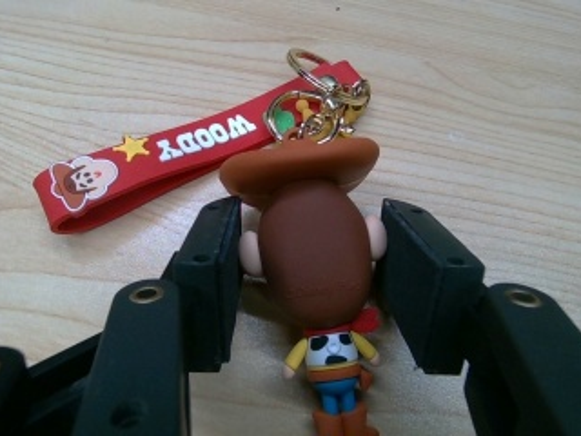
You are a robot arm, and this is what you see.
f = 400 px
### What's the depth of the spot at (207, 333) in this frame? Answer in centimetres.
7.3 centimetres

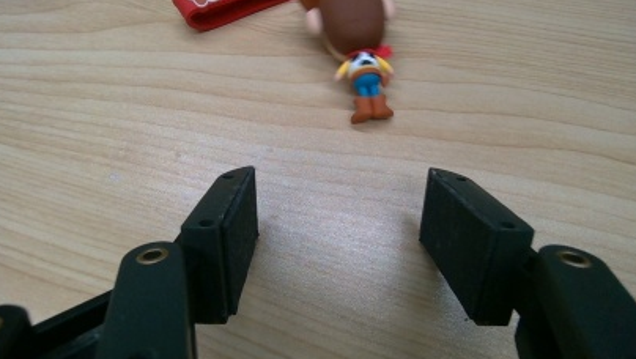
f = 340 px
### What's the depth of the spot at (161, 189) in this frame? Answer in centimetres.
11.6 centimetres

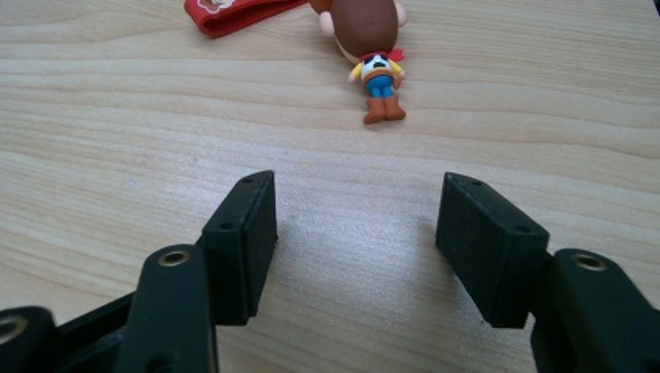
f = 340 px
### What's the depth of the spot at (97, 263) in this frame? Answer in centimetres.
10.5 centimetres

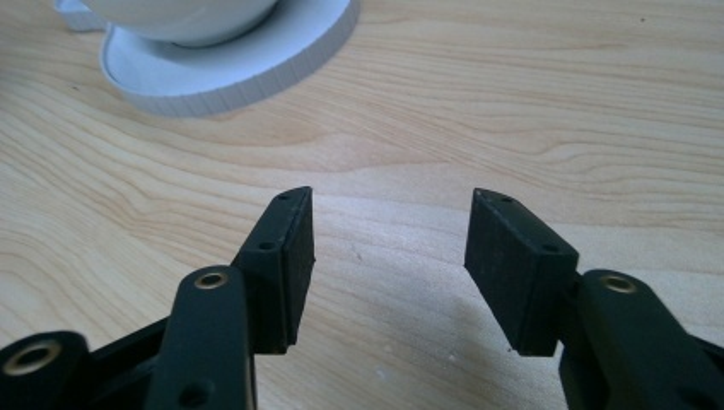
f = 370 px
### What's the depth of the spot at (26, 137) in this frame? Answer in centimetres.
22.3 centimetres

